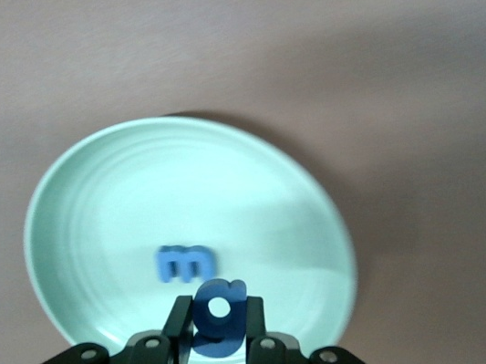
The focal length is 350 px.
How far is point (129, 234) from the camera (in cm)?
23.1
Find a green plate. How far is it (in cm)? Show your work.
Position in the image: (148, 184)
Edges: (25, 234), (348, 236)
Size in pixels = sqrt((348 - 25)^2 + (236 - 234)^2) = 323 px
Actual size: about 19.0 cm
Depth = focal length * actual size / size in pixels = 350 * 19.0 / 323 = 20.6 cm
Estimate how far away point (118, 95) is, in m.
0.203
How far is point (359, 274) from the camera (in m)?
0.227
